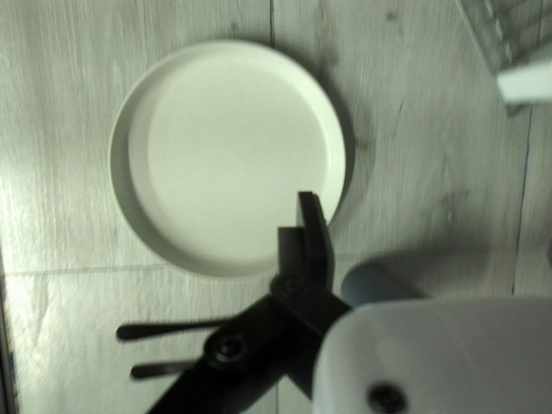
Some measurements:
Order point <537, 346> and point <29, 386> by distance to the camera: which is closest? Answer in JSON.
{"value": "point <537, 346>"}

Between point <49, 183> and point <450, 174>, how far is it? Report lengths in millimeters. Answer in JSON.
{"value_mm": 459}

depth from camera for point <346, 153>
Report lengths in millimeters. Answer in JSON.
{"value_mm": 479}

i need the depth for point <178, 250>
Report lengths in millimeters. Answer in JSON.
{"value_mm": 468}

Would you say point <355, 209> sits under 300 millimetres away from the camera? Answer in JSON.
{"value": false}

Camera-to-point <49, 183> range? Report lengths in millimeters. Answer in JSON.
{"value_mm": 444}

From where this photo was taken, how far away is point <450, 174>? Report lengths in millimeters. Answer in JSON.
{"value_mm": 499}

